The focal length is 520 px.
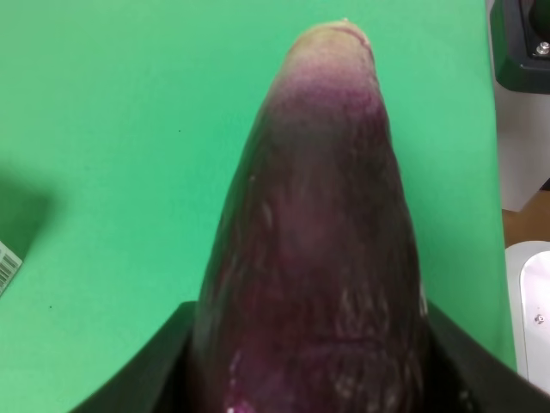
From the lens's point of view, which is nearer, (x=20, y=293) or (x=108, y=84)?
(x=20, y=293)

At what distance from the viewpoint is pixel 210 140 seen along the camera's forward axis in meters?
0.35

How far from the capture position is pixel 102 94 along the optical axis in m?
0.37

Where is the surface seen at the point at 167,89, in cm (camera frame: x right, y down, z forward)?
(-7.5, -8.0, 37.0)

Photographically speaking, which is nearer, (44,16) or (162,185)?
(162,185)

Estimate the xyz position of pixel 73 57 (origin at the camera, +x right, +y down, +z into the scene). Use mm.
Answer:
(-144, -105, 380)

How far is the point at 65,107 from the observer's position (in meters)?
0.36

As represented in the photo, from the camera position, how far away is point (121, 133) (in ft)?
1.16

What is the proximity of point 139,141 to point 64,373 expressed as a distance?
0.492 feet

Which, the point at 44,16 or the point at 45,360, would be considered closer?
the point at 45,360

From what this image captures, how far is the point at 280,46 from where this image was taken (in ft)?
1.27

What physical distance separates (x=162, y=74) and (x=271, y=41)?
8.4cm

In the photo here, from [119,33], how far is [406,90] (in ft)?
0.71

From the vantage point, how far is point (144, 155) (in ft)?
1.14

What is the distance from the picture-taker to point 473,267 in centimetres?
32.2

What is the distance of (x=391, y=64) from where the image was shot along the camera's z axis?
38.6cm

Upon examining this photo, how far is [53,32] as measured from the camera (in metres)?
0.39

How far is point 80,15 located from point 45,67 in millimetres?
53

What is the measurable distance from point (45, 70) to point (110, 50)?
4.7cm

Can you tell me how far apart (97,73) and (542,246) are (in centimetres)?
35.3

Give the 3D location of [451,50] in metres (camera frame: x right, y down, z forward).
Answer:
(0.133, -0.114, 0.394)
